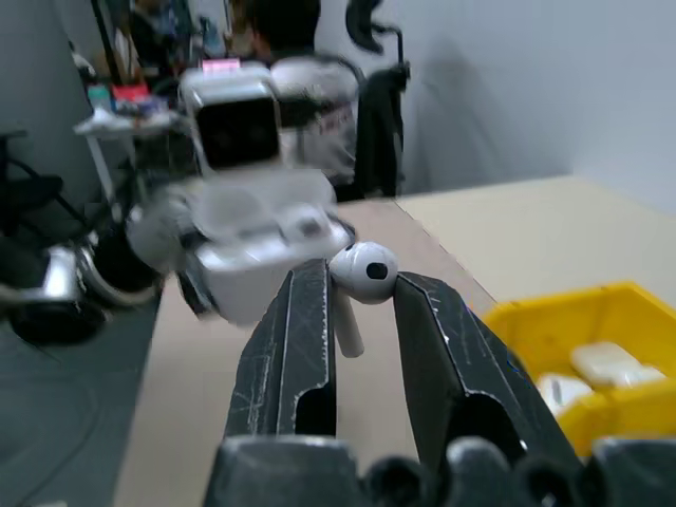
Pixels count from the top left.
<question>I want to know how far the earbuds is from the camera.</question>
<answer>3.7 in</answer>
<question>Any idea how wide the earbuds is?</question>
<answer>0.6 in</answer>
